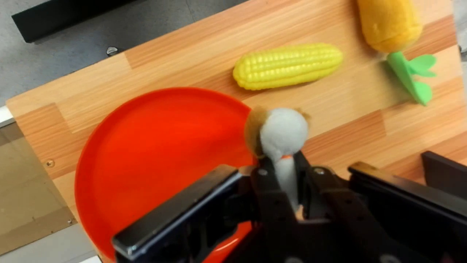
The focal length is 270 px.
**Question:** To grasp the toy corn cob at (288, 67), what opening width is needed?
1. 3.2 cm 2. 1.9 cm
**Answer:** 1.

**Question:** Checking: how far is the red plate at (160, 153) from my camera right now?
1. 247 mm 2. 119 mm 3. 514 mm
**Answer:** 1.

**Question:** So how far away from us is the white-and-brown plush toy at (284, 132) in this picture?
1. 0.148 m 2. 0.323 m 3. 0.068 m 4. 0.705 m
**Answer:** 1.

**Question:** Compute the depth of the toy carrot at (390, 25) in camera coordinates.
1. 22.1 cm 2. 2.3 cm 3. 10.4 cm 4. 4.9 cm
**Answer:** 1.

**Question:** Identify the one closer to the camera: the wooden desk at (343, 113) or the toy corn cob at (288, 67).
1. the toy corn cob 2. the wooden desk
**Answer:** 1.

